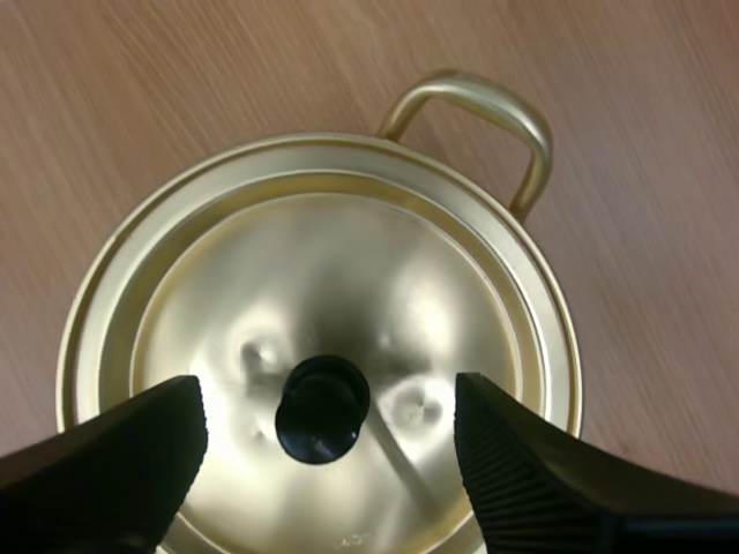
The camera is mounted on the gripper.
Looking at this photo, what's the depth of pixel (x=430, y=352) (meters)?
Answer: about 0.152 m
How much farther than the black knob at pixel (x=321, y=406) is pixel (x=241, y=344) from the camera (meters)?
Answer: about 0.029 m
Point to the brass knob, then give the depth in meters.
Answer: I don't see any brass knob in this image.
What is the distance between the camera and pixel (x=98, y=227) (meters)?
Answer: about 0.219 m
